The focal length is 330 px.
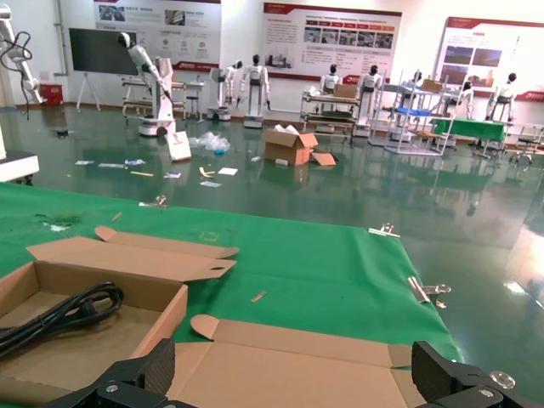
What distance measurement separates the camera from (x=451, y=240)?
2772 mm

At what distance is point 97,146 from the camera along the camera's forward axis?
4.672 metres

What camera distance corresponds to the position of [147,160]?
4245 millimetres

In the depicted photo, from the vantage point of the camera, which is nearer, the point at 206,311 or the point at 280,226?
the point at 206,311

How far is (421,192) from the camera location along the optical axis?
3.894 meters

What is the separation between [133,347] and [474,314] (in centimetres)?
200.9

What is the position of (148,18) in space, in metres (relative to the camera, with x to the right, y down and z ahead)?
(-2.521, -3.778, 6.623)

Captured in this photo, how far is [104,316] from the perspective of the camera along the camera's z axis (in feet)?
1.472

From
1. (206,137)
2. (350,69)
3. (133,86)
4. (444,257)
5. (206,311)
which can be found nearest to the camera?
(206,311)

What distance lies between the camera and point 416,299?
57.3cm

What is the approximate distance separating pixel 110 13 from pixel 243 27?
2732 millimetres

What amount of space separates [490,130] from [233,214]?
5.828 meters

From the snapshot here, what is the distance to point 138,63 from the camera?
17.408ft

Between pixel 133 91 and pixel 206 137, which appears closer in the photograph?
pixel 206 137

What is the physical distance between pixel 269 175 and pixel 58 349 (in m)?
3.679

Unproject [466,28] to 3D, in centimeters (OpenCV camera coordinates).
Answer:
(348.1, -321.8, 595.6)

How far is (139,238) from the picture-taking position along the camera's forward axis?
2.326 ft

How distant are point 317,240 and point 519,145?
24.003ft

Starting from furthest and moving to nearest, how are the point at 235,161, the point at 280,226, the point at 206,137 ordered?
1. the point at 206,137
2. the point at 235,161
3. the point at 280,226

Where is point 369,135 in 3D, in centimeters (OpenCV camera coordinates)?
(191.9, -142.1, 668.8)

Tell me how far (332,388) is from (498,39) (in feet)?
24.747

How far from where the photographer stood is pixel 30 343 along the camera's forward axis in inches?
16.36

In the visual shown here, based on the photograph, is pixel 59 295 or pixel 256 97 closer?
pixel 59 295
